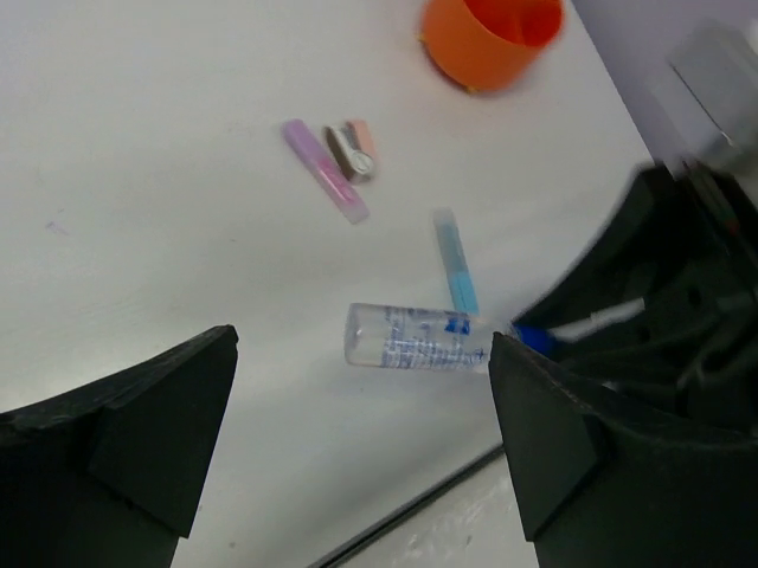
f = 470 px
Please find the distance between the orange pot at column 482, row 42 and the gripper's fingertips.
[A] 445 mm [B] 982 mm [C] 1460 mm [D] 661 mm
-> A
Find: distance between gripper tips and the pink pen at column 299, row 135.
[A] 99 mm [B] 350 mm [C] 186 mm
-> B
